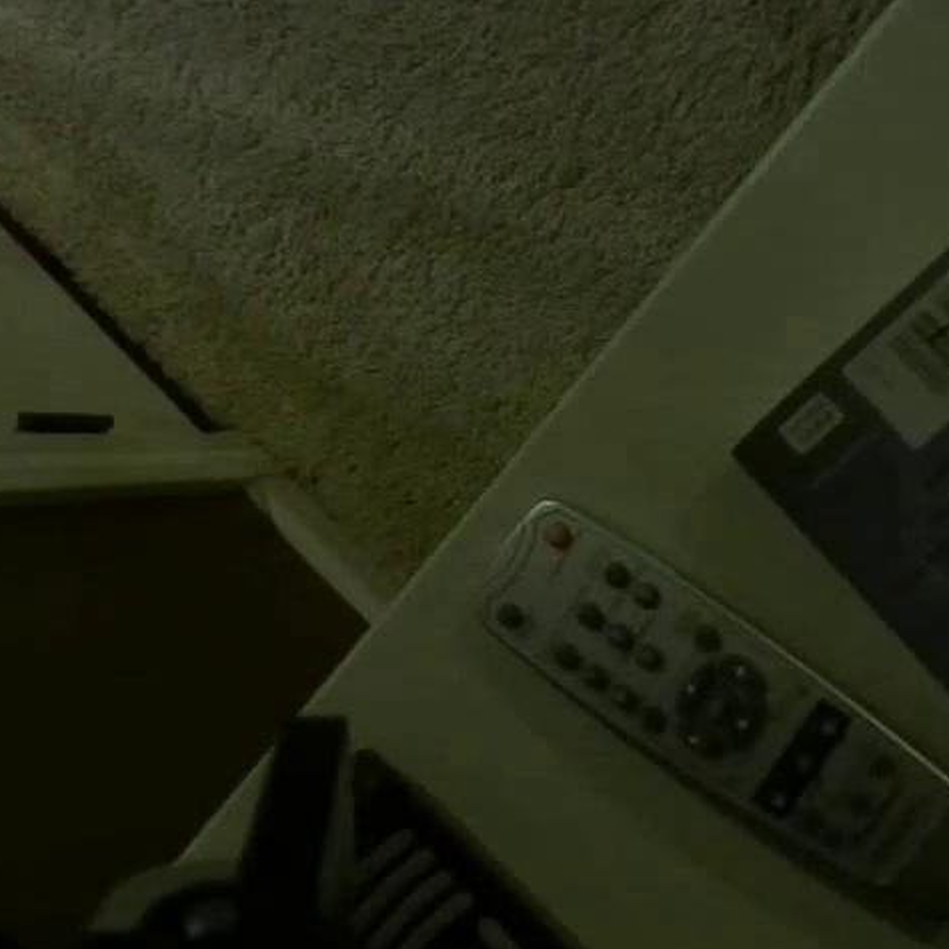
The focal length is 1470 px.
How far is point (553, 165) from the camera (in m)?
1.175
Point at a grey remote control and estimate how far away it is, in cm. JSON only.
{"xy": [639, 645], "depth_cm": 40.4}
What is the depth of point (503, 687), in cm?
43.3
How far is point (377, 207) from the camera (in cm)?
123.0
